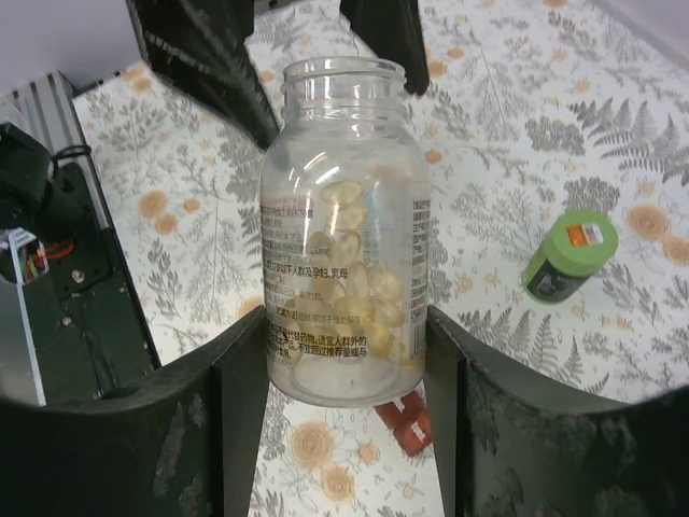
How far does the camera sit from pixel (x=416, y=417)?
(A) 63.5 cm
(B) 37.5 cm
B
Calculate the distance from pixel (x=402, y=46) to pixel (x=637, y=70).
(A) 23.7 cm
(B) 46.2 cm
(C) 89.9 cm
B
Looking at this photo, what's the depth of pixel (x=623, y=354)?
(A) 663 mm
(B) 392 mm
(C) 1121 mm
B
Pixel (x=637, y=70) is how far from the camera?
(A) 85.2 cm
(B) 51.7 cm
B
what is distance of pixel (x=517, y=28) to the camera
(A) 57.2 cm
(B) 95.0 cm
A
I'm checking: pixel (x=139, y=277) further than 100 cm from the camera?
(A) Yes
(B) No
B
